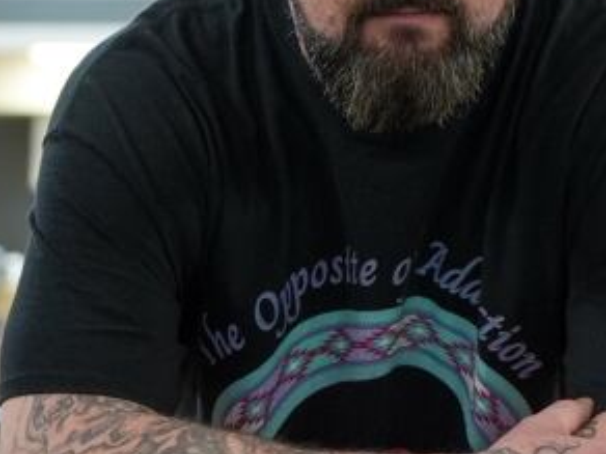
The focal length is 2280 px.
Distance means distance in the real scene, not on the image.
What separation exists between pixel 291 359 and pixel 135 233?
0.21m

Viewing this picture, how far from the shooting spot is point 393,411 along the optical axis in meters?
2.22

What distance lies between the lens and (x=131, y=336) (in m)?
2.09

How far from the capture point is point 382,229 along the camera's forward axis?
2161 mm

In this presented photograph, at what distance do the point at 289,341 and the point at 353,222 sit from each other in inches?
5.1

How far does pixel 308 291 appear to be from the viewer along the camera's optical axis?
2.18m

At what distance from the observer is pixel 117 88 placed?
2.14m

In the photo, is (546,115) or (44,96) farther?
(44,96)

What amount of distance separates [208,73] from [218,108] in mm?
39

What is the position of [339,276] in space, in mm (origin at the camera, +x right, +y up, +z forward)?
(35, -48, 2182)

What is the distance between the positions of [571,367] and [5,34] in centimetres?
855

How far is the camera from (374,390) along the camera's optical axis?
2206mm

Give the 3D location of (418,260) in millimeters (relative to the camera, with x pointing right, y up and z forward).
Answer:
(110, -32, 2174)

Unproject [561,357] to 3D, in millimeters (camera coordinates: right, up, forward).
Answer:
(253, -128, 2229)

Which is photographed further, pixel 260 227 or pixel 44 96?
pixel 44 96

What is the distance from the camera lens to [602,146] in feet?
6.99

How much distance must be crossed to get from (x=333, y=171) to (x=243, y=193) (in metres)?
0.09

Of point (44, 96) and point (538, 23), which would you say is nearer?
point (538, 23)

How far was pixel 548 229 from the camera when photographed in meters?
2.15

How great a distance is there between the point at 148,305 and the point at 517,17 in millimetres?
466

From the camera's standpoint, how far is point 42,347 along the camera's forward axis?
6.85 ft
